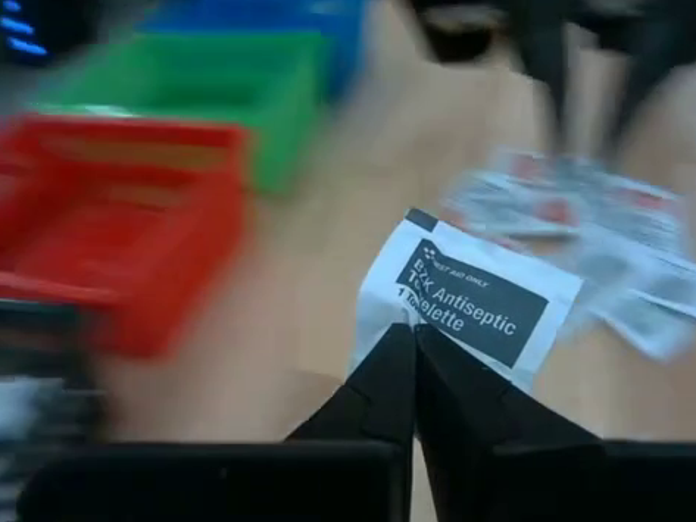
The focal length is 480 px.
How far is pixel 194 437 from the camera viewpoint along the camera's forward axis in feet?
0.602

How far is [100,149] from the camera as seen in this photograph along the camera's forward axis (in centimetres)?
27.2

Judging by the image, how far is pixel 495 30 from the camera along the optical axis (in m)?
0.243

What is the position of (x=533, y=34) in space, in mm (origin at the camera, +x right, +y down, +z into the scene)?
(77, -94, 195)

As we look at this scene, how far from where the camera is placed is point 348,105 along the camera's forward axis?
35.3 cm

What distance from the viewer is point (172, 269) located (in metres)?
0.196

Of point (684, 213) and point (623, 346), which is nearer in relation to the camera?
point (623, 346)

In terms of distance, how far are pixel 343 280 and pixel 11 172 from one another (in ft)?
0.647

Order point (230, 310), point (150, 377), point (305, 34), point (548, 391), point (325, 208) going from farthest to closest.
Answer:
point (305, 34), point (325, 208), point (230, 310), point (150, 377), point (548, 391)

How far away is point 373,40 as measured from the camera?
43.2 centimetres

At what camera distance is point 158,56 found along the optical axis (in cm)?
35.6

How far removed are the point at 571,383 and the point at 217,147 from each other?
0.195 metres

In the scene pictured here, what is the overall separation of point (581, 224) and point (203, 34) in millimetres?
278

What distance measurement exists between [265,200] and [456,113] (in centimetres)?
14.4

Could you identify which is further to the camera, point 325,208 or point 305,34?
point 305,34

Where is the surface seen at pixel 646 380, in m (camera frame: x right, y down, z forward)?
(0.112, 0.045, 0.172)

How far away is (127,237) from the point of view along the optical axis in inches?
10.79

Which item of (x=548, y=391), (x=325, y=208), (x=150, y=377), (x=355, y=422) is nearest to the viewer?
(x=355, y=422)

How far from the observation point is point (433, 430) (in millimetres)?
83

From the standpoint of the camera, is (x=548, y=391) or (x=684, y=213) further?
(x=684, y=213)

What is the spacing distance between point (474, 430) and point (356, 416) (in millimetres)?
16

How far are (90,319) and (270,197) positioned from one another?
140 millimetres

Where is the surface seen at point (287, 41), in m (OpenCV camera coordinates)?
(-0.039, -0.145, 0.317)
